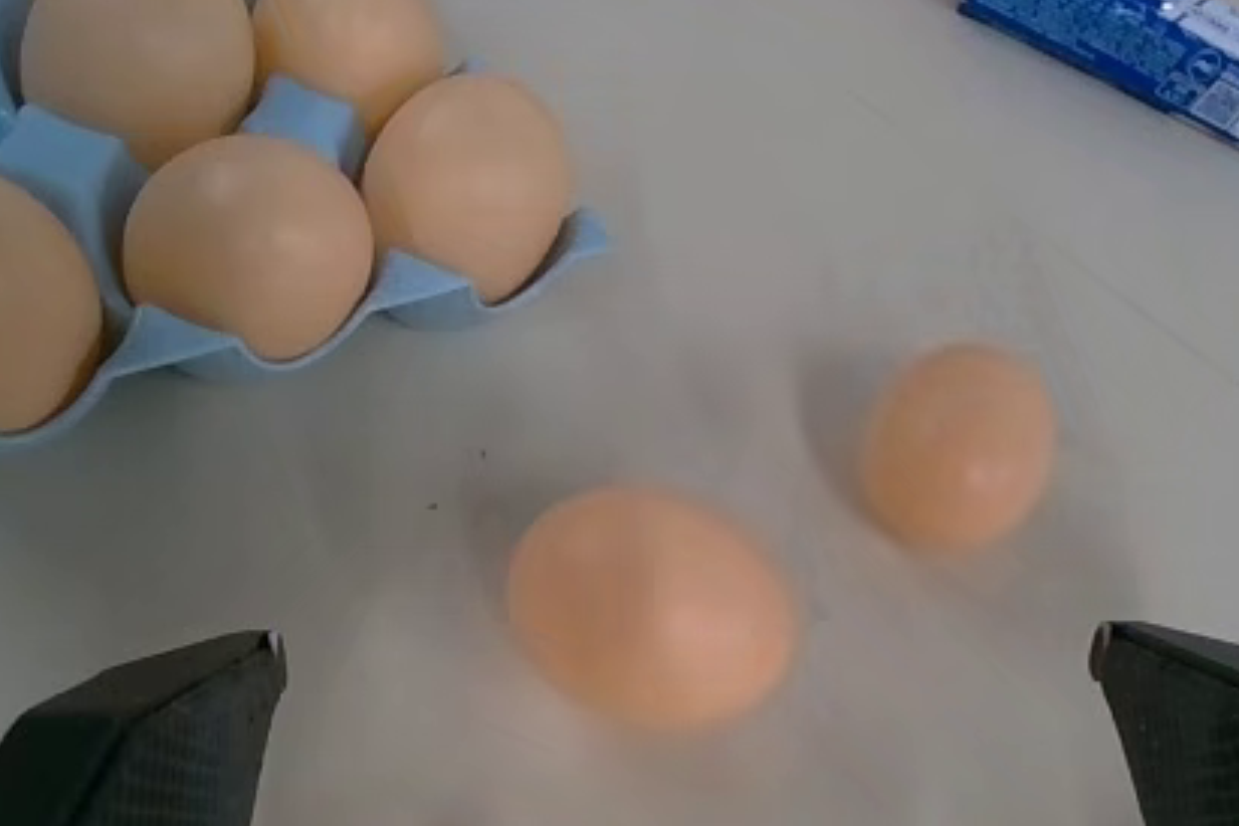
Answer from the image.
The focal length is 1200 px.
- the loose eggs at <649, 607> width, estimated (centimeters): 4.5
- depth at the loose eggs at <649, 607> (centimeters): 17.1
